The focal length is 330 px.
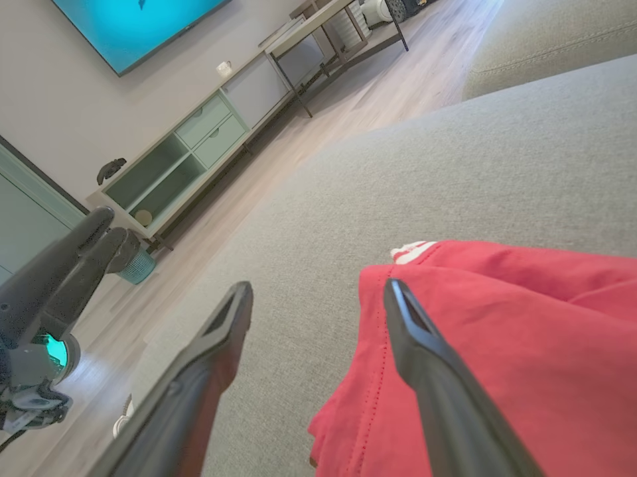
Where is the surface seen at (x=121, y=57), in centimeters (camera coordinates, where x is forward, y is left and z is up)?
(192.6, 114.2, 104.6)

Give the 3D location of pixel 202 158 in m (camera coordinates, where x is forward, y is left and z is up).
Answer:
(2.270, 0.795, 0.548)

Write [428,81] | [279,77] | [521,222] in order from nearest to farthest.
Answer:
[521,222], [428,81], [279,77]

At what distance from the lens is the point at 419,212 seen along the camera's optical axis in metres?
0.257

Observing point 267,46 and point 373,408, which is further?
point 267,46

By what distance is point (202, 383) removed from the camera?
0.070 metres

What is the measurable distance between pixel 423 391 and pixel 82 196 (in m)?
2.414

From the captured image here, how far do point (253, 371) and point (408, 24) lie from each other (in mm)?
3044

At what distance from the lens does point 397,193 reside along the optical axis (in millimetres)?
297

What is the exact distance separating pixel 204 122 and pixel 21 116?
1.001 m

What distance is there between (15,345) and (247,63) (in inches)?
99.54

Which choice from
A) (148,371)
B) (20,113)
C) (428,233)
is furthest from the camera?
(20,113)

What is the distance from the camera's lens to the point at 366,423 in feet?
0.426

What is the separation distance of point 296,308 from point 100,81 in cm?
237.8

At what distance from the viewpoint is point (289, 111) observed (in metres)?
2.815

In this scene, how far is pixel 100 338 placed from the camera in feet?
5.703

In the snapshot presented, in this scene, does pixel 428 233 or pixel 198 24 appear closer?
pixel 428 233

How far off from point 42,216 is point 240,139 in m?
1.341

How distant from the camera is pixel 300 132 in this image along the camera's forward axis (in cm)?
219.1

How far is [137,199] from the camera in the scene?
208.6cm

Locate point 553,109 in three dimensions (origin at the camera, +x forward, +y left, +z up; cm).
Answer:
(26.2, -18.4, 10.1)

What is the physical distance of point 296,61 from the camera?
2.645 metres

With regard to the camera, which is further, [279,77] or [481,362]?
[279,77]
